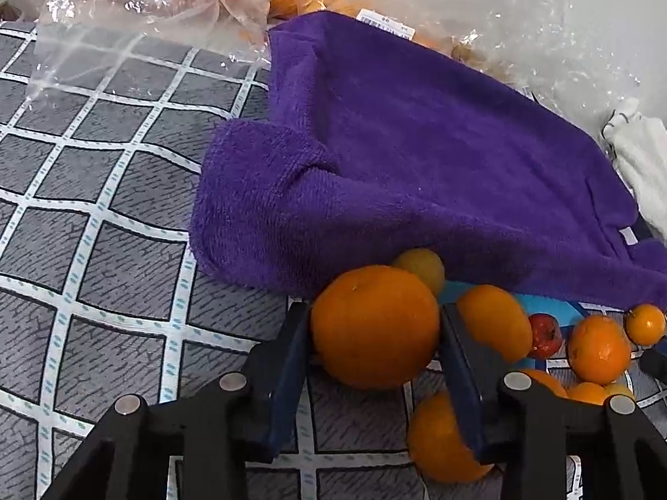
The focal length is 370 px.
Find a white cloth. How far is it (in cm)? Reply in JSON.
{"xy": [650, 163], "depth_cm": 36.2}
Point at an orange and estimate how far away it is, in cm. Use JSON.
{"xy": [374, 320], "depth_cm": 10.3}
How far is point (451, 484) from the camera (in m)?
0.104
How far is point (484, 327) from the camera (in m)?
0.137
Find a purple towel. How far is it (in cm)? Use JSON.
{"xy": [384, 149], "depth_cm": 21.6}
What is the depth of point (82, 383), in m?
0.076
